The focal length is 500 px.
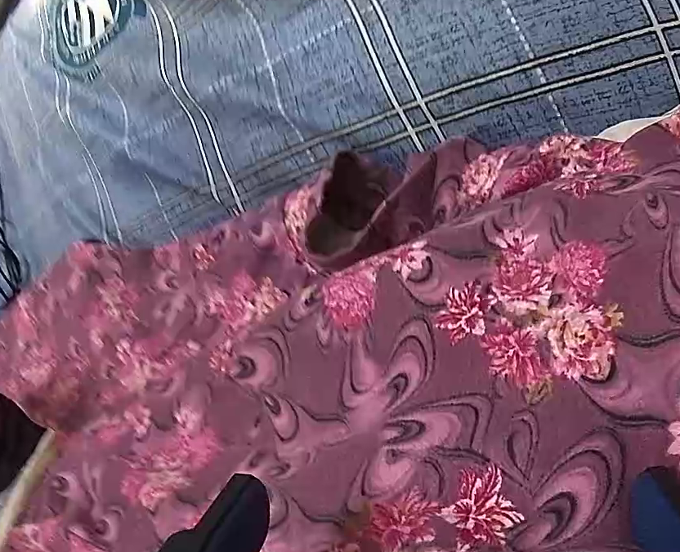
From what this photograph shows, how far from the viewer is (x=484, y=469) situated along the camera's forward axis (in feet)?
0.392

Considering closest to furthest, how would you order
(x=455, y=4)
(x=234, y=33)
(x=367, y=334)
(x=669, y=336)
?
(x=669, y=336), (x=367, y=334), (x=455, y=4), (x=234, y=33)

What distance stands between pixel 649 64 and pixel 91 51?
0.410 meters

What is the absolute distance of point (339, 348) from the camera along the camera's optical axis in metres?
0.192

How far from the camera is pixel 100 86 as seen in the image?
371 millimetres

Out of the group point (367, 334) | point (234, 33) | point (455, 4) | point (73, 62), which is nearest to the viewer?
point (367, 334)

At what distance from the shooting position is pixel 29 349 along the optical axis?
423 mm

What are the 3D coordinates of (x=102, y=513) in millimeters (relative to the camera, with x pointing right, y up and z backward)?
(-125, -111, -211)

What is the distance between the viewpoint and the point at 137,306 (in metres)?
0.364

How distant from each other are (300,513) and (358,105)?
226mm

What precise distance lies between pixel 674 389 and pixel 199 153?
33.2 cm

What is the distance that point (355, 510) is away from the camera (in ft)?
0.434

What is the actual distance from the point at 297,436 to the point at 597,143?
0.598 ft

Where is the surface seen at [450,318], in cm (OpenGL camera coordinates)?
(3.7, -1.4, -16.3)

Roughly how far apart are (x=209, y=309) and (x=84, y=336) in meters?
0.152

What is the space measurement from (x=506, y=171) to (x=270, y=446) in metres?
0.165

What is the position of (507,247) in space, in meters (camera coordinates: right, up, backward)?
(0.058, 0.011, -0.167)

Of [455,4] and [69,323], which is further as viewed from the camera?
[69,323]

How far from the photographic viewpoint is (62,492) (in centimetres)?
24.8

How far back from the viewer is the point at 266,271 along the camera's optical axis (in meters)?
0.296

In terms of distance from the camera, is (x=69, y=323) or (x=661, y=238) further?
(x=69, y=323)

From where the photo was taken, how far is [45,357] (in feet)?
1.328

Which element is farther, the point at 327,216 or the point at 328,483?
the point at 327,216
